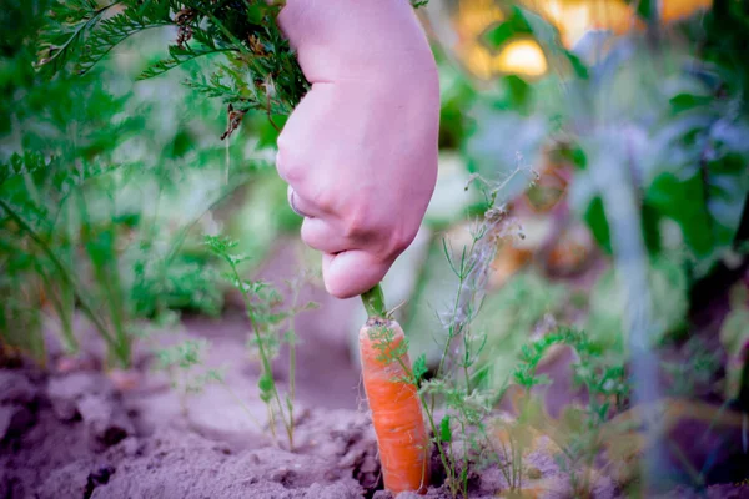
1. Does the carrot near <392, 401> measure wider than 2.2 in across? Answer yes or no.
no
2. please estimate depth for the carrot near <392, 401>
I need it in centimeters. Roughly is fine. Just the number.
35
